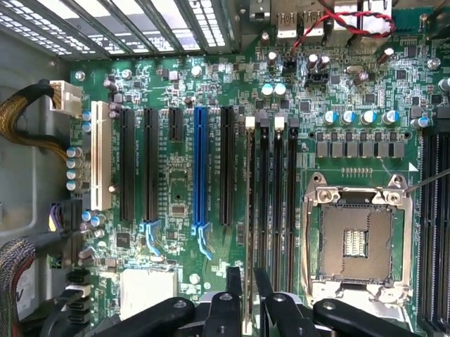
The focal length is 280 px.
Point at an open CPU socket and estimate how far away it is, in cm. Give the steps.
Location: (355, 238)
Endpoints: (302, 246), (411, 248)
Size in pixels = √((411 − 302)² + (248 − 246)²) = 109 px
Physical size ≈ 7.7 cm
Distance from the camera = focal length × physical size / size in pixels = 280 × 7.7 / 109 = 19.8 cm
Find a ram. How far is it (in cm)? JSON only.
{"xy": [249, 210], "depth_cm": 21.3}
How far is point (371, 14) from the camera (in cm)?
13.8
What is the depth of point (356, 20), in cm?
17.4
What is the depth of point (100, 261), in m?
0.234
